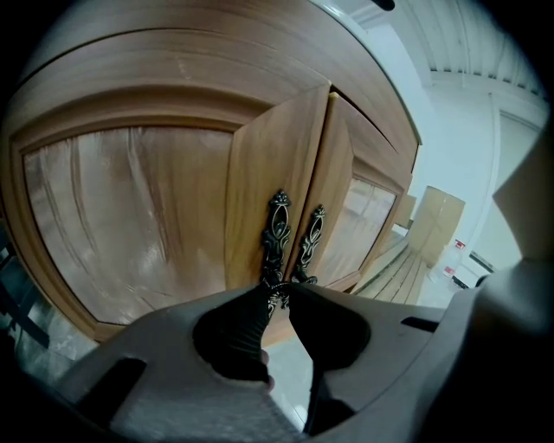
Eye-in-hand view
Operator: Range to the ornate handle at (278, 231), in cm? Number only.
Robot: 10
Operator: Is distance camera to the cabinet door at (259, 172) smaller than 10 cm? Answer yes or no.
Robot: Yes.
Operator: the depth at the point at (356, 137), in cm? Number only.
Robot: 9
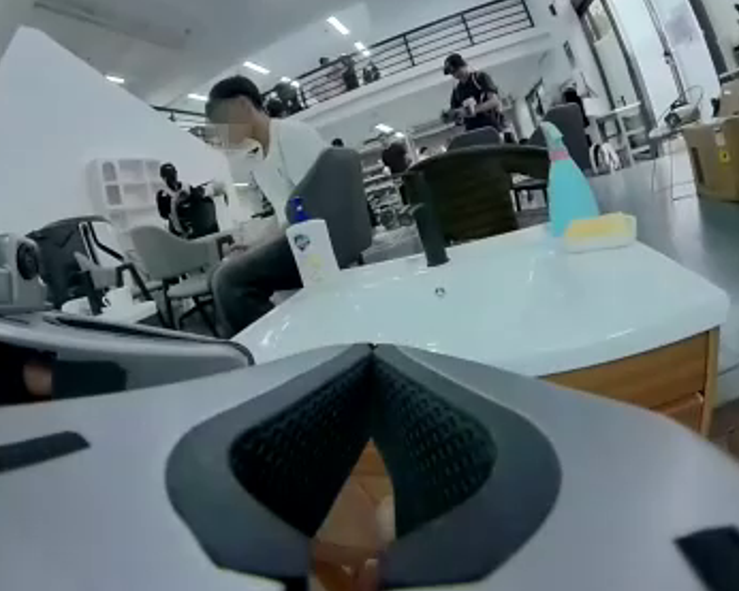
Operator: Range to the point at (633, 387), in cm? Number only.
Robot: 24
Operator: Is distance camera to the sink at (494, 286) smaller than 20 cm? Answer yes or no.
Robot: No.
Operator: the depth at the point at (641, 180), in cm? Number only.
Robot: 241
